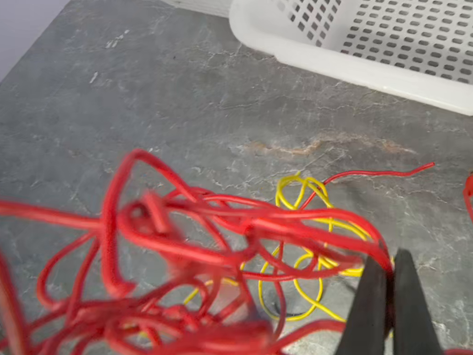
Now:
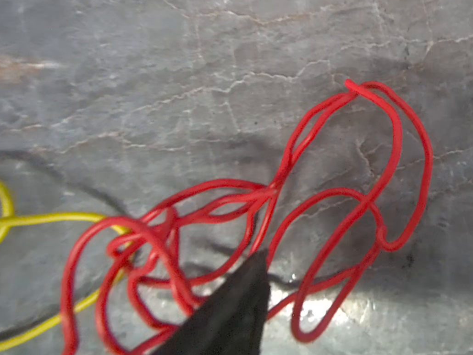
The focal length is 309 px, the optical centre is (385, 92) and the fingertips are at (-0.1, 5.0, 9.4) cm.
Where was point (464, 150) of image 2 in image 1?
out of view
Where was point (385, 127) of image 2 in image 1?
out of view
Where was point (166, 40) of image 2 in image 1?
[466, 155]
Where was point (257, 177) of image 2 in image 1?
out of view
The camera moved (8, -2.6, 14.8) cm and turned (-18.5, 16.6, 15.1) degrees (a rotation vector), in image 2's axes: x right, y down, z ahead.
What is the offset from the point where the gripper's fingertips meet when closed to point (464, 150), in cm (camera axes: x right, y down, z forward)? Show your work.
In image 1: out of view, so can't triangulate
Depth by eye ≈ 12.5 cm
Right of the camera = (x − centre x) × depth ÷ focal length = (464 − 385) × 12.5 ÷ 309 = 3.2 cm
Down from the camera = (y − centre y) × depth ÷ focal length = (150 − 92) × 12.5 ÷ 309 = 2.3 cm
From the fingertips = (right, down, depth) − fingertips = (3.2, 2.3, 12.5) − (-0.1, 5.0, 9.4) = (3.3, -2.7, 3.1) cm
Between the fingers? no
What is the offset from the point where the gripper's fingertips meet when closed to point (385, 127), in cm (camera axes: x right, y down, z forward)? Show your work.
In image 1: out of view, so can't triangulate
Depth by eye ≈ 12.5 cm
Right of the camera = (x − centre x) × depth ÷ focal length = (385 − 385) × 12.5 ÷ 309 = 0.0 cm
Down from the camera = (y − centre y) × depth ÷ focal length = (127 − 92) × 12.5 ÷ 309 = 1.4 cm
From the fingertips = (right, down, depth) − fingertips = (0.0, 1.4, 12.5) − (-0.1, 5.0, 9.4) = (0.1, -3.6, 3.1) cm
Between the fingers? no
